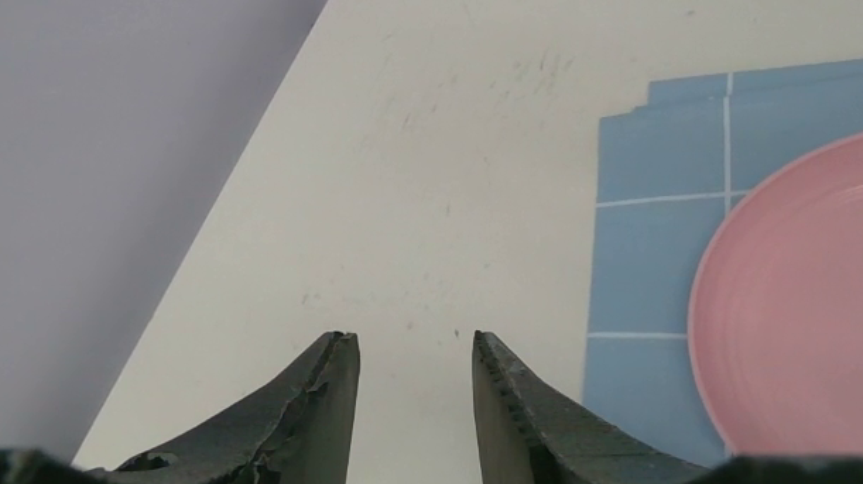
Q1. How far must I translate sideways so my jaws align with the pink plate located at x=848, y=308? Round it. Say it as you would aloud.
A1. Right twenty centimetres

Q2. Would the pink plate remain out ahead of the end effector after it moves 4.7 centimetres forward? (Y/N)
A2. Y

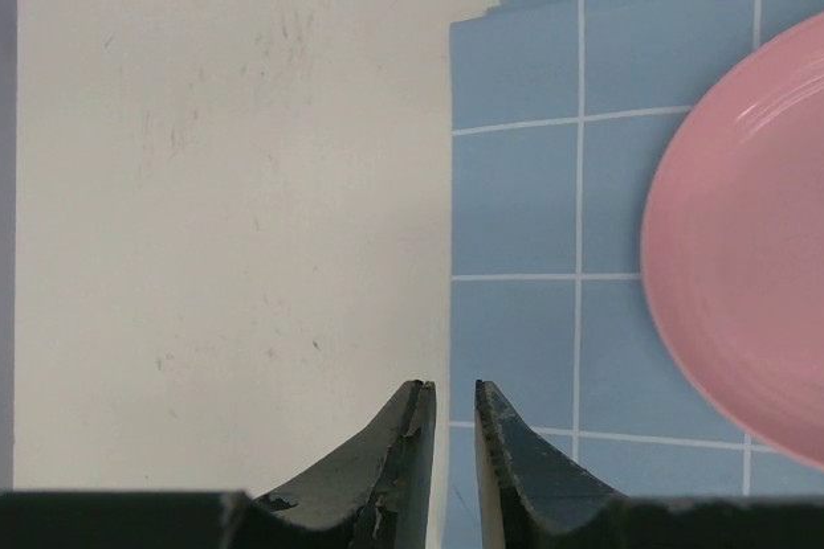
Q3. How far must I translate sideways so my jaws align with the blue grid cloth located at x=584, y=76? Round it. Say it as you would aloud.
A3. Right seven centimetres

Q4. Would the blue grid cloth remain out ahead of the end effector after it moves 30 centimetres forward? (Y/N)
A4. N

